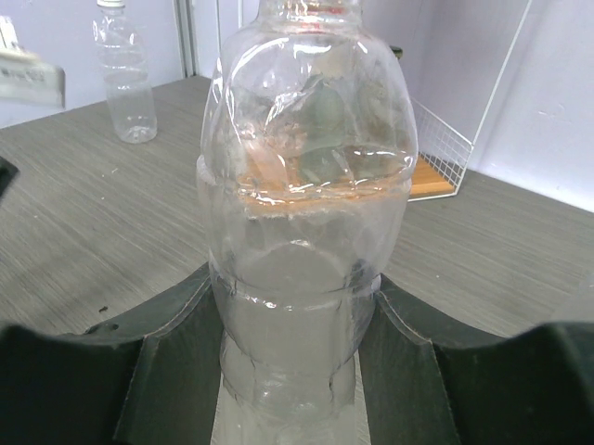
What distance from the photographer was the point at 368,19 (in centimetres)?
58.7

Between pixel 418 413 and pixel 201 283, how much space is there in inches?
2.77

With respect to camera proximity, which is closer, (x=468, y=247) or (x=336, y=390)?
(x=336, y=390)

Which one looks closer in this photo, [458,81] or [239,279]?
[239,279]

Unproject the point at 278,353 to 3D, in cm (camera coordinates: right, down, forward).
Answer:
(-0.6, 3.7, 10.2)

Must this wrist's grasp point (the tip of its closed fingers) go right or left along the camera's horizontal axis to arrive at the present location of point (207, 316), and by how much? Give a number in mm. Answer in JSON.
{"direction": "left", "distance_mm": 25}

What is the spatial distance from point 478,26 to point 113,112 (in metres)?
0.547

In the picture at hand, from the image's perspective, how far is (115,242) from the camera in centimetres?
39.2

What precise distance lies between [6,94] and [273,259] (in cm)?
20.7

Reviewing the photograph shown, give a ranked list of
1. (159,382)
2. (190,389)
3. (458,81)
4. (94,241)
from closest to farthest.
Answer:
(159,382) → (190,389) → (94,241) → (458,81)

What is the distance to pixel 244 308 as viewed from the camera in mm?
99

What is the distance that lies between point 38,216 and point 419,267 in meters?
0.438

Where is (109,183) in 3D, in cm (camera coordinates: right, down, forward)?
(-25.2, -5.2, 48.0)

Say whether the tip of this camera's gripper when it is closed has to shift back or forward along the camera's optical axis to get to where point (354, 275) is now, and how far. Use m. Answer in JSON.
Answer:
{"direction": "back", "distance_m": 0.052}

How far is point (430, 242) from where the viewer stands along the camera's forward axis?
429mm

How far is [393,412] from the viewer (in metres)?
0.085

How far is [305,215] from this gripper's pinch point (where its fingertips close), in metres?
0.066

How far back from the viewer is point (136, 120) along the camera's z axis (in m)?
0.549

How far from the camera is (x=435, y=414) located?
0.063 meters

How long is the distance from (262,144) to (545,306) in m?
0.390

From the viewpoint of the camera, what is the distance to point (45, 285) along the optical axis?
0.341m

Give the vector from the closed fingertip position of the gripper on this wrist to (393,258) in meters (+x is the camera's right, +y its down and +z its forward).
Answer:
(0.108, 0.022, 0.254)

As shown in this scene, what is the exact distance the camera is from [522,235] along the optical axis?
0.451 metres

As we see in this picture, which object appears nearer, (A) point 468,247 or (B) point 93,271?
(B) point 93,271

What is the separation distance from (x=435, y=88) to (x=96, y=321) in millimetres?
568

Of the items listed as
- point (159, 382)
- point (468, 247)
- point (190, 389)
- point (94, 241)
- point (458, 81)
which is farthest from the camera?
point (458, 81)

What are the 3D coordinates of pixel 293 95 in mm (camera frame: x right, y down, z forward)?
(-1, -31, 88)
